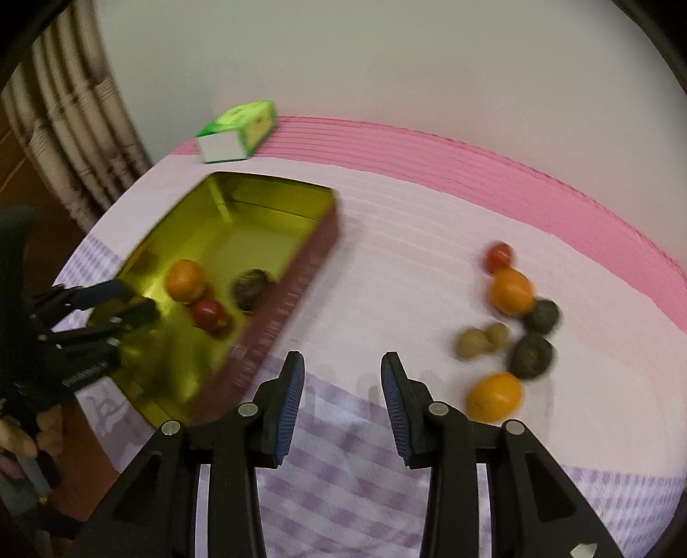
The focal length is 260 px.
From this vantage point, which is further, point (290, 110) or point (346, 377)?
point (290, 110)

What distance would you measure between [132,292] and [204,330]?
0.114 meters

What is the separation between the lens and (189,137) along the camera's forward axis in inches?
23.78

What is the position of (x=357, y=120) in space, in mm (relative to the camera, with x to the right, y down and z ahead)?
(28, -307, 404)

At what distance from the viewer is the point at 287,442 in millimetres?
77

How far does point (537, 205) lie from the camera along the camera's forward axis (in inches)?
10.61

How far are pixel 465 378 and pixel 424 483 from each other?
0.083 m

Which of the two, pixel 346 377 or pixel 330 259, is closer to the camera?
pixel 346 377

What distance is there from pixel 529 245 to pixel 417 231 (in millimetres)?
134

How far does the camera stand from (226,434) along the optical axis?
6.4 centimetres

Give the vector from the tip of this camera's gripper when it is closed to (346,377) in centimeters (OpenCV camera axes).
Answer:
(0.2, 2.5, 5.6)

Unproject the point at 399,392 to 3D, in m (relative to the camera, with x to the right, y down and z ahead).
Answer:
(0.020, 0.036, 0.087)

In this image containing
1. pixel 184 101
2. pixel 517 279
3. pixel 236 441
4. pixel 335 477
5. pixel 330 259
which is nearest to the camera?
pixel 236 441

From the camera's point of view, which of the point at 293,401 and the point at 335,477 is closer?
the point at 293,401

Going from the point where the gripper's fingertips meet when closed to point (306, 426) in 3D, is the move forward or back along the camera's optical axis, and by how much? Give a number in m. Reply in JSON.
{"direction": "forward", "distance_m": 0.038}

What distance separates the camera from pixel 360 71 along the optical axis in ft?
1.049

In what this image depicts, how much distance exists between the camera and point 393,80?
0.313 metres

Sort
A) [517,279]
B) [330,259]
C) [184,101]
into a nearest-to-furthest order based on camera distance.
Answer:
[517,279] → [330,259] → [184,101]

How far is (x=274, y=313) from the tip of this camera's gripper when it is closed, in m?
0.074

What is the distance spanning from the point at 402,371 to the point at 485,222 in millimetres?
234

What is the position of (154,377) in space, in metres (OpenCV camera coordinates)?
(-0.172, 0.079, 0.189)

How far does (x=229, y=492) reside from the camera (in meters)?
0.045

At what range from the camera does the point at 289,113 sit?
0.442 metres

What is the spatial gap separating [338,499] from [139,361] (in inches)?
8.54

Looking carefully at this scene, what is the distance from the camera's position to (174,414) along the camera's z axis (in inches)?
6.74

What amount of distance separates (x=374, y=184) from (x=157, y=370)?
1.012ft

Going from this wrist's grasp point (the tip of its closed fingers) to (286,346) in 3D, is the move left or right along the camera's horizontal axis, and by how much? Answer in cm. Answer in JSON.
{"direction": "left", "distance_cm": 4.4}
